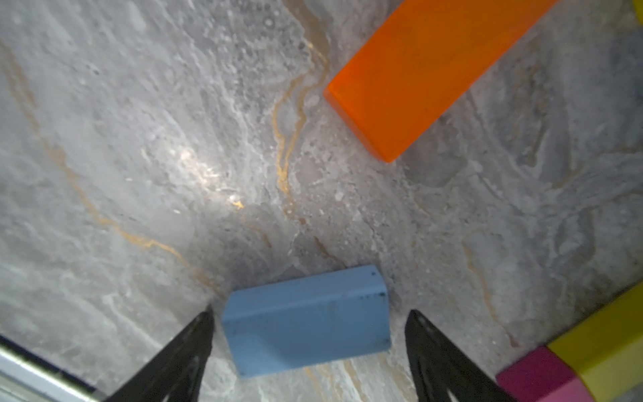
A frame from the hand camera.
What's the real length of the blue block near [313, 320], longest dimension? Answer: Roughly 5.9 cm
How far back from the lens is the blue block near [313, 320]? Answer: Roughly 8.1 cm
Where along the depth axis is the orange block near [438, 41], counting from the camera? Answer: Roughly 6.1 cm
